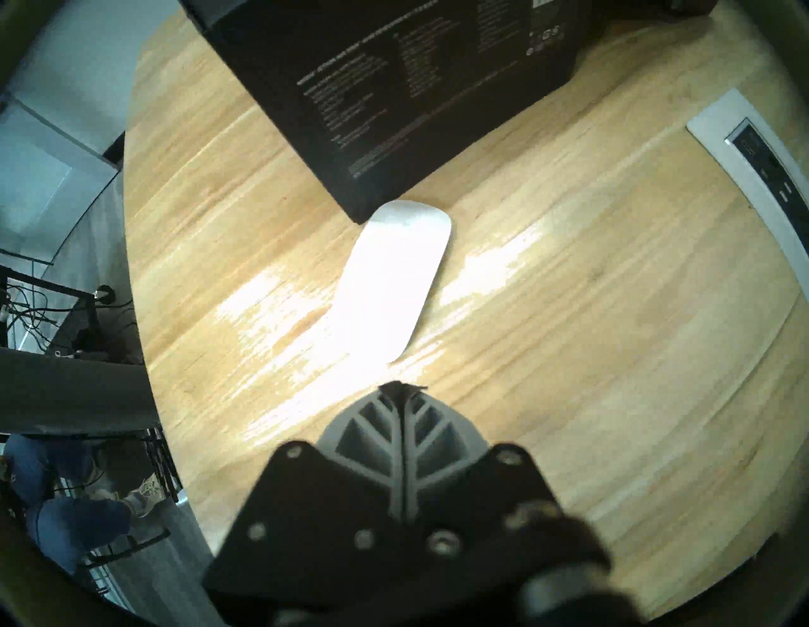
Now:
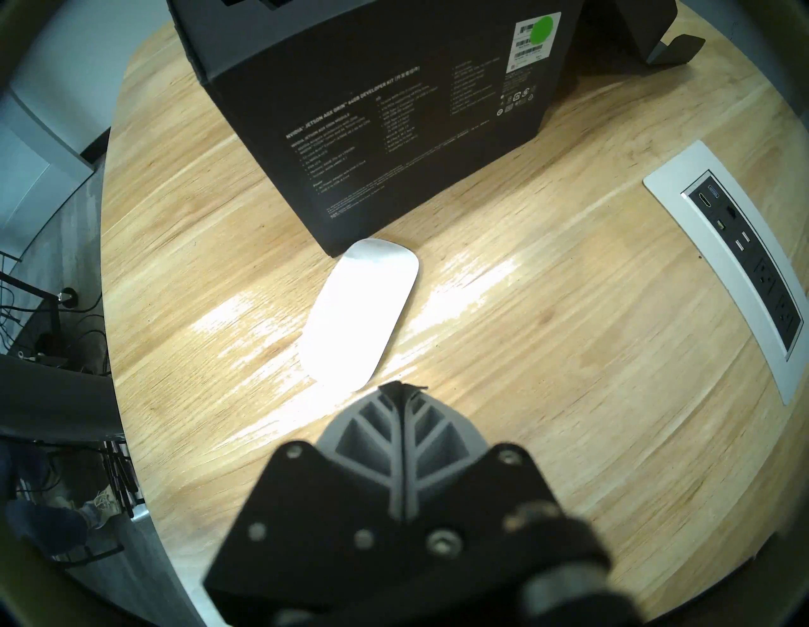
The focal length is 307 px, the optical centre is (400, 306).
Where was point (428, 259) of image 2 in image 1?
[462, 218]
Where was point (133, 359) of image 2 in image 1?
[165, 343]
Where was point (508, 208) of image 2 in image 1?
[547, 157]
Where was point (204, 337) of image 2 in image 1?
[234, 316]
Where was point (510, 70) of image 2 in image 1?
[536, 5]
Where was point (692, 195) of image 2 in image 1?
[735, 142]
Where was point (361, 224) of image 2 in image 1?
[386, 185]
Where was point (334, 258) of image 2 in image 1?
[360, 224]
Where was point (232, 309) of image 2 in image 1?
[260, 285]
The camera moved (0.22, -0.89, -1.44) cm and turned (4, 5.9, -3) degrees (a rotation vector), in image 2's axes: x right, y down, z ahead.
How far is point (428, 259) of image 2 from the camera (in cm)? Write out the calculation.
Same point in image 1: (462, 218)
Lens distortion: small
Without the rotation = (462, 218) rotated by (-4, -5.9, 3) degrees = (433, 244)
Disparity in y = 244 − 259 = -15 px
Pixels from centre = 244 − 306 = -62 px
Depth = (focal length × move down − pixels from centre × move ahead) / disparity = (307 × (-0.89) − (-62) × (-1.44)) / (-15) = (-273.23 − 89.28) / (-15) = -362.51 / (-15) = 24.2 cm
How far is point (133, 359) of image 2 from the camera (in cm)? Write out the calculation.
Same point in image 1: (165, 343)
Lens distortion: too large to triangulate
Depth by eye ≈ 23.3 cm
